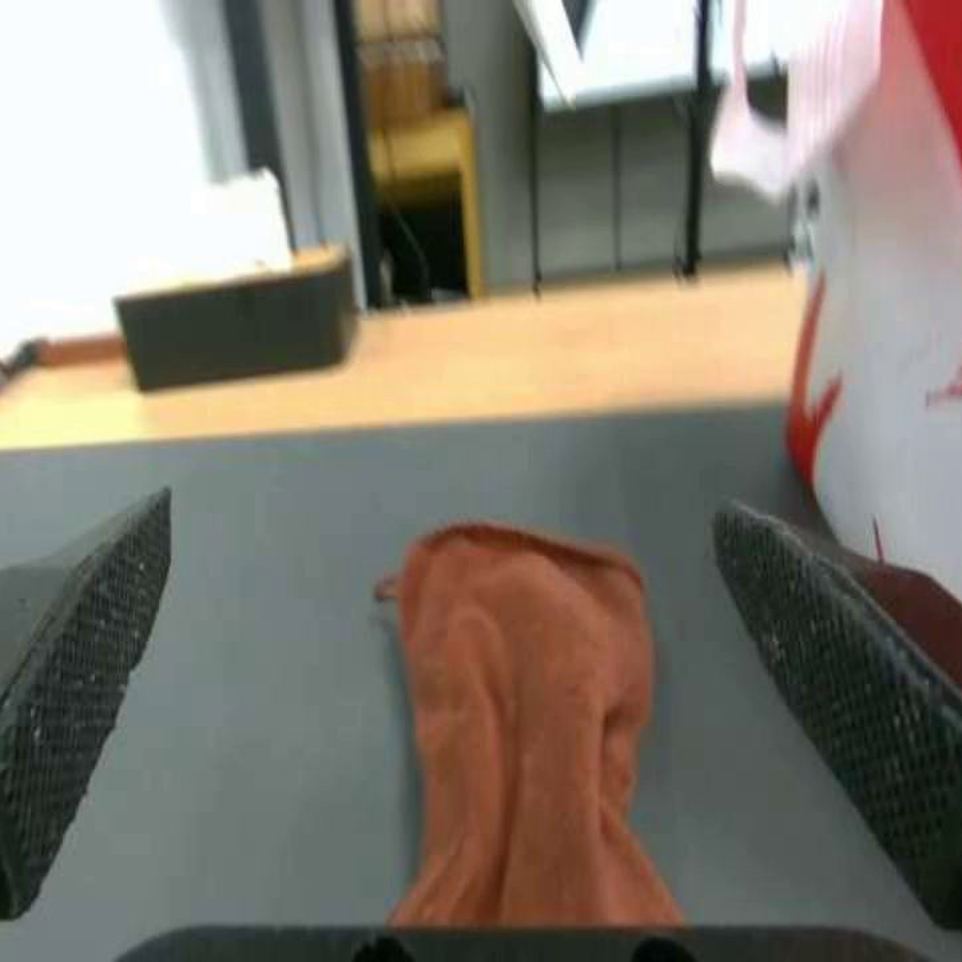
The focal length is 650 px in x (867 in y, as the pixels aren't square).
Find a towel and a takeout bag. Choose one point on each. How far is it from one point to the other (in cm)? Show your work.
Towel: pixel (531, 695), depth ≈ 22.8 cm
Takeout bag: pixel (918, 334), depth ≈ 21.5 cm
Offset in the image plane ≈ 15.7 cm
Depth offset = 22.8 − 21.5 = 1.3 cm
Distance = √(offset in the image plane² + depth offset²) = √(15.7² + 1.3²) = 15.8 cm
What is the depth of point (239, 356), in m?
0.648
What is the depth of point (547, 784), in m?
0.207
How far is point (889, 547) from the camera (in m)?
0.241
